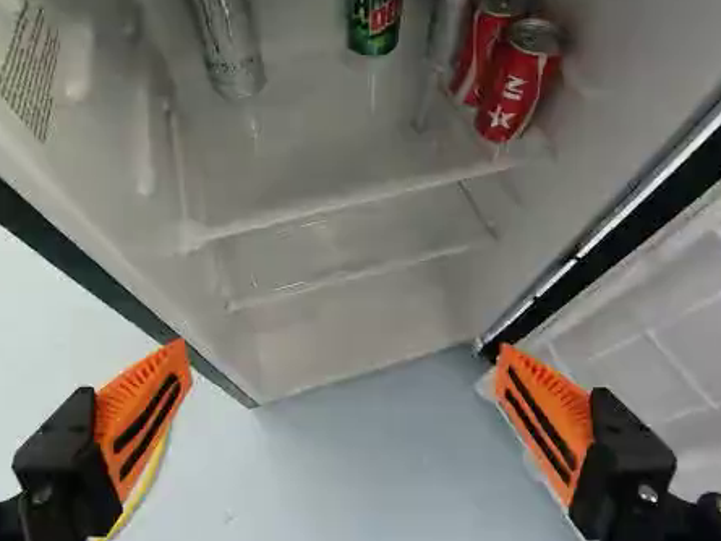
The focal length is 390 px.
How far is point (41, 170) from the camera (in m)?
0.17
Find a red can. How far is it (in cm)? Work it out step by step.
Position in the image: (524, 67)
Edge pixels: (489, 65), (543, 93)
Size in pixels = √((543 − 489)² + (93 − 65)²) = 61 px
Real size ≈ 5.7 cm
Depth = focal length × real size / size in pixels = 390 × 5.7 / 61 = 36.4 cm
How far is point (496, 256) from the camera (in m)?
0.58
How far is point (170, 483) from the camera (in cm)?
59.5
